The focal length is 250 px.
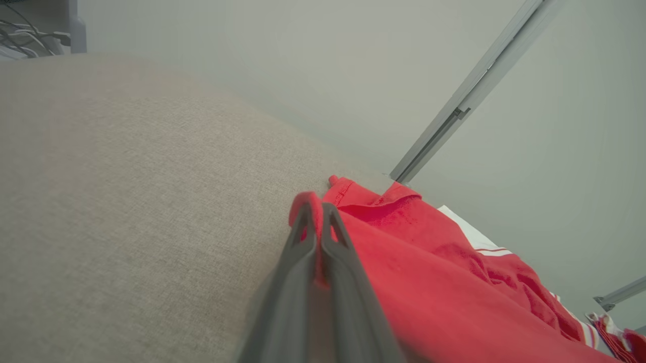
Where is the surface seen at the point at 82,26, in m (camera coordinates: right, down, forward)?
(-0.637, -0.399, 0.630)

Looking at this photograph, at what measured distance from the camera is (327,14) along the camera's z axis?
1.798ft

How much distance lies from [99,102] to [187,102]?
0.088 m

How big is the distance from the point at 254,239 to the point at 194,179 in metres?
0.073

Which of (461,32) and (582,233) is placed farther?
(582,233)

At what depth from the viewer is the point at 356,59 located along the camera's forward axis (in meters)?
0.588

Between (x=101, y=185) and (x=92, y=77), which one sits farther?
(x=92, y=77)

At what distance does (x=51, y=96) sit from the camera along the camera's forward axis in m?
0.216

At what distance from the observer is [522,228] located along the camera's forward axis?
777 millimetres

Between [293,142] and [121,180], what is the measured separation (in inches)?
8.16

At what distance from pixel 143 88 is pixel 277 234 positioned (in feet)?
0.791

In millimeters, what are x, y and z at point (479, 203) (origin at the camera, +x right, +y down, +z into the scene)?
(481, 87, 755)

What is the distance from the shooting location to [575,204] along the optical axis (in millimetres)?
704

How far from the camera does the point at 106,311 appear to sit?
122 millimetres

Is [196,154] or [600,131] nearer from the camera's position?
[196,154]

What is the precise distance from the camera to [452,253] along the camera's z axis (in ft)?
0.764

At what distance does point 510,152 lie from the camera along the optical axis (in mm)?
657
